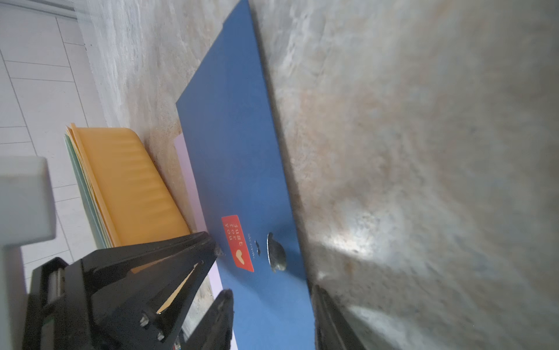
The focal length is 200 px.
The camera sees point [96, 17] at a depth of 34 centimeters.
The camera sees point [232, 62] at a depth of 10 centimeters.
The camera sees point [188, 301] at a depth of 16 centimeters.
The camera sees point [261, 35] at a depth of 9 centimeters.
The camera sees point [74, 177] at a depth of 60 centimeters.
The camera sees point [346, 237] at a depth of 8 centimeters.
